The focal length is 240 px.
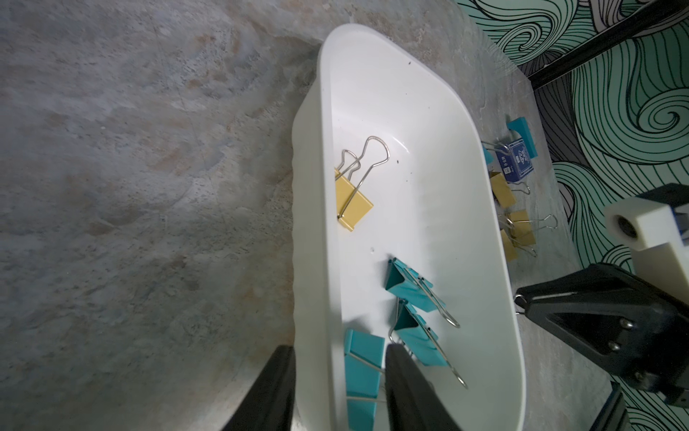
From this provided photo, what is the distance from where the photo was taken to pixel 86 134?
0.366ft

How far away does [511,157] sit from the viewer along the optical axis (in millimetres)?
391

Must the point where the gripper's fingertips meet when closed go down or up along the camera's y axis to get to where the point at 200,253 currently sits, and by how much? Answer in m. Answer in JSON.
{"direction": "up", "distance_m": 0.034}

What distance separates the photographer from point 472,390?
0.173 metres

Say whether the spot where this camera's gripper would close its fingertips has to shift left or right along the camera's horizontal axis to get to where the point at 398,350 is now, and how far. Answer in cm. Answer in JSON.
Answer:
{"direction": "right", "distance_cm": 2.1}

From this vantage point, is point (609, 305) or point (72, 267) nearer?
point (72, 267)

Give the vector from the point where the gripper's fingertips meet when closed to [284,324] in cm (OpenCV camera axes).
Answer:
(-3.3, 0.8, 5.0)

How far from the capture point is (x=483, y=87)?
1.414ft

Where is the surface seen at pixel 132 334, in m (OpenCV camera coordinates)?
(-0.092, 0.048, 0.107)

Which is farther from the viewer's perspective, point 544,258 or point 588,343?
point 544,258

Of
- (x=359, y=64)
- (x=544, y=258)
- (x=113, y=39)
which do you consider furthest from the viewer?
(x=544, y=258)

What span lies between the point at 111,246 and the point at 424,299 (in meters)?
0.198

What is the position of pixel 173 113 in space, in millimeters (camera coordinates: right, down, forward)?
(-93, -56, 134)

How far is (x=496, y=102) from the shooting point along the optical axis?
1.500 ft

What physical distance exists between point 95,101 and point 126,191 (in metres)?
0.044

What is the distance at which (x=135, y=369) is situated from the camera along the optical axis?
4.13 inches

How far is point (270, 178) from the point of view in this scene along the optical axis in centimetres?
15.9

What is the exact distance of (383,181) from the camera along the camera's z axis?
21.5 centimetres

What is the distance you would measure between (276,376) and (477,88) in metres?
0.498

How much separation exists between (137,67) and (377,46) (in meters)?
0.137

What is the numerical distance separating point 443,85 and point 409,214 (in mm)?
103

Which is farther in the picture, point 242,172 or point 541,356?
point 541,356

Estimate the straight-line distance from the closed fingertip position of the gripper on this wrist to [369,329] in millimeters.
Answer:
87

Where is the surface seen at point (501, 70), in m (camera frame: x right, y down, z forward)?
(0.351, -0.303, 0.523)

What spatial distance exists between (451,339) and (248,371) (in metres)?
0.158

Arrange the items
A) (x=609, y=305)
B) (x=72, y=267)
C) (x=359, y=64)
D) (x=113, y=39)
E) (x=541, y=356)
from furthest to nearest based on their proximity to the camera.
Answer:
(x=541, y=356), (x=609, y=305), (x=359, y=64), (x=113, y=39), (x=72, y=267)

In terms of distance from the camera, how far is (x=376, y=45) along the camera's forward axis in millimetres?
154
